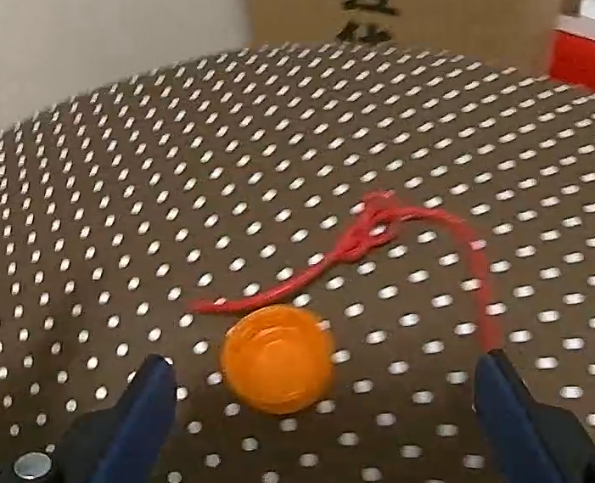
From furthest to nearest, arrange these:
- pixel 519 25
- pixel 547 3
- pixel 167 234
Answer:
pixel 547 3
pixel 519 25
pixel 167 234

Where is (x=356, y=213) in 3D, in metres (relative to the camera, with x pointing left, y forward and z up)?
(-0.021, 0.184, 0.010)

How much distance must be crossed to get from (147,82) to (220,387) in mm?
176

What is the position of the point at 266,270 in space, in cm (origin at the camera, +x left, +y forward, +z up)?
(1.0, 17.4, -1.0)

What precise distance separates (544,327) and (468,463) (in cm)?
4.9

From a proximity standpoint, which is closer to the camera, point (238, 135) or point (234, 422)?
point (234, 422)

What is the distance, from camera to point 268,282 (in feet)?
0.559

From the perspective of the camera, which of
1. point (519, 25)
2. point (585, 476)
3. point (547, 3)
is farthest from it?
point (547, 3)

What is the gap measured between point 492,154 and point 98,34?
23.29 inches

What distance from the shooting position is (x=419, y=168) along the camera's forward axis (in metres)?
0.194

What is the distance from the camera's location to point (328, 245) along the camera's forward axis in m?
0.177

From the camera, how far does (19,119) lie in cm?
57.1

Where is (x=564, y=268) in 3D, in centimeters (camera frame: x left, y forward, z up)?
(-8.8, 15.7, -0.9)

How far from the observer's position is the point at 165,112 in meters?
0.240

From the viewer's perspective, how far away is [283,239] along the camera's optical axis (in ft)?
0.593

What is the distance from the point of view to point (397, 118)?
0.214 metres

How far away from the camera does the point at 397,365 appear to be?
0.147 m

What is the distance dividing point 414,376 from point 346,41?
68.1 centimetres

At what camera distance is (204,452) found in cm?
13.7

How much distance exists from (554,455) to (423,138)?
151 millimetres

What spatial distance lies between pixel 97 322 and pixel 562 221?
16.6 centimetres

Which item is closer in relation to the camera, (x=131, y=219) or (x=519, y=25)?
(x=131, y=219)

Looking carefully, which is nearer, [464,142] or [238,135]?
[464,142]
